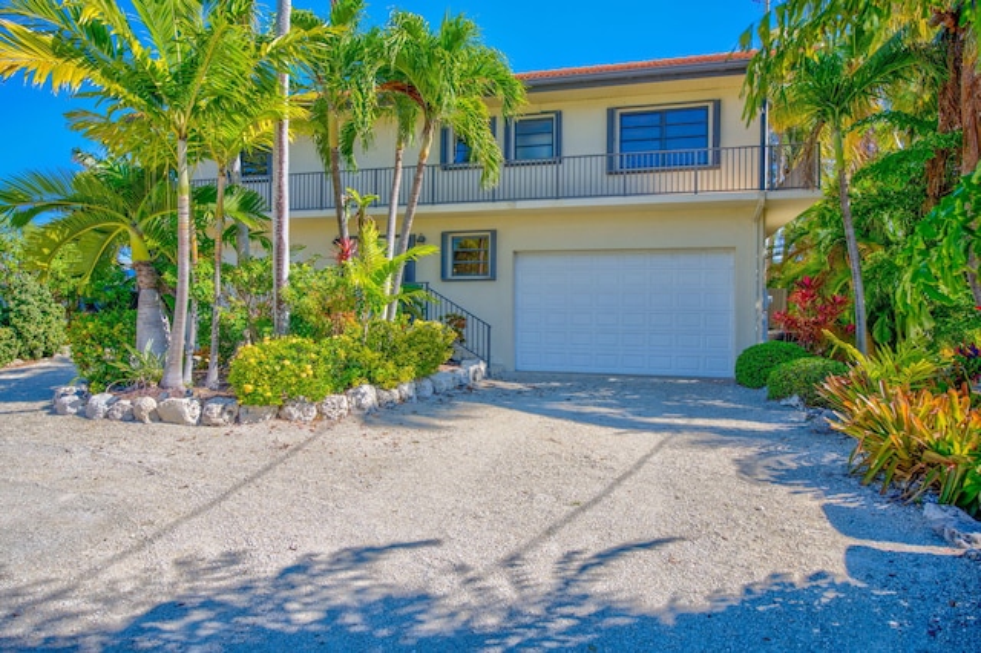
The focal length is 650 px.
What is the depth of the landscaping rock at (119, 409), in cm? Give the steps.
Edge pixels: (105, 415), (133, 415)
True size ≈ 33.7 cm
Apparent size = 133 - 105 = 28 px
Distance from the camera = focal length · true size / apparent size = 650 · 33.7 / 28 = 782.3 cm
